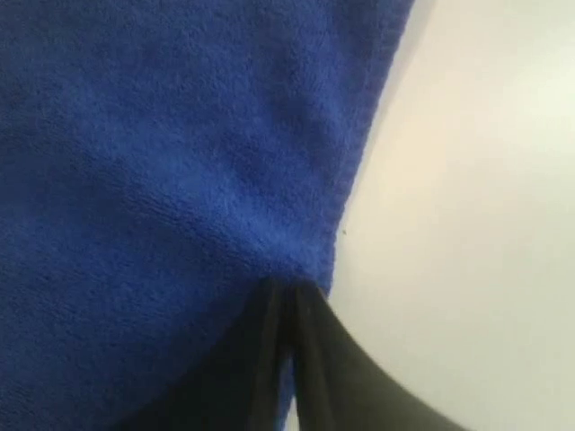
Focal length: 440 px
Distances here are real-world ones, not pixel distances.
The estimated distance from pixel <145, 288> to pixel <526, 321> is 11.4 centimeters.
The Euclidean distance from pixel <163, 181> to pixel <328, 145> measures 5.1 centimeters.
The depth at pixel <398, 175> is 14.2 centimeters.
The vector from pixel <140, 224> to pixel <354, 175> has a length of 6.6 centimeters.
